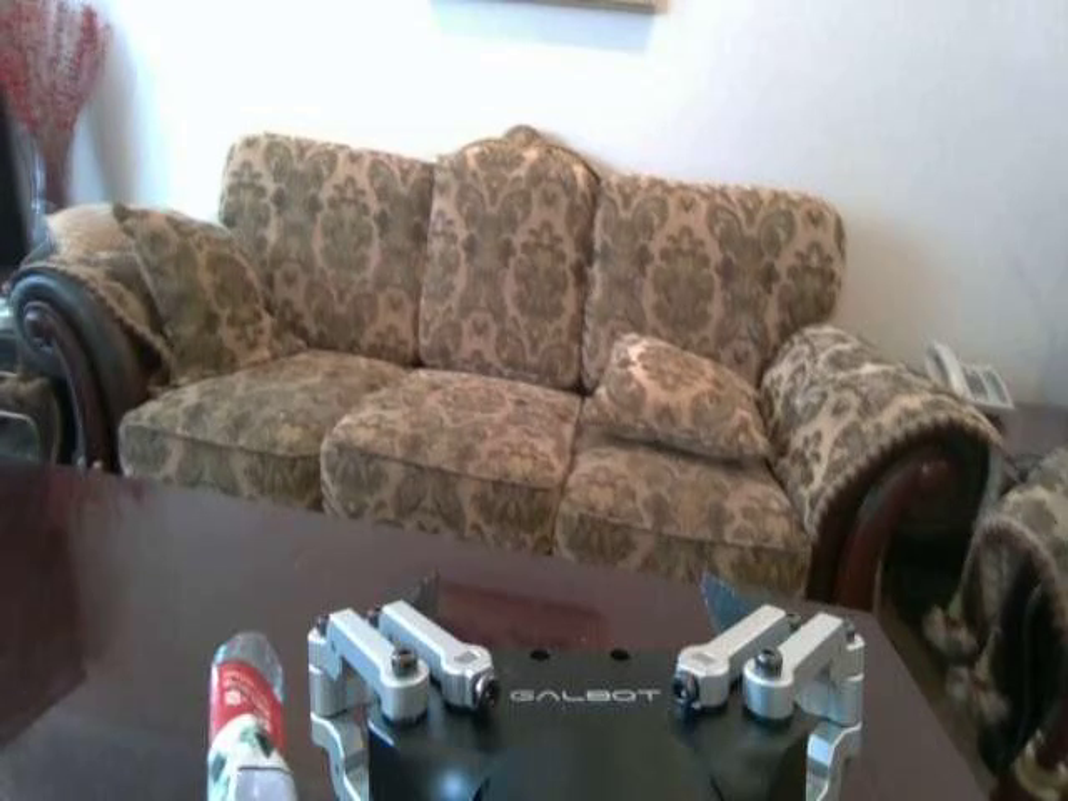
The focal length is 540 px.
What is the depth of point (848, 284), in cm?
188.1
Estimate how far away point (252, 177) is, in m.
1.833
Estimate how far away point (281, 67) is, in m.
2.058
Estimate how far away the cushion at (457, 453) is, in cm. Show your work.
Real size ≈ 54.6 cm
Endpoints: (334, 429), (564, 475)
Apparent size = √((564 - 334)² + (475 - 429)²) = 235 px
Distance from the camera = focal length × real size / apparent size = 540 × 54.6 / 235 = 125.5 cm
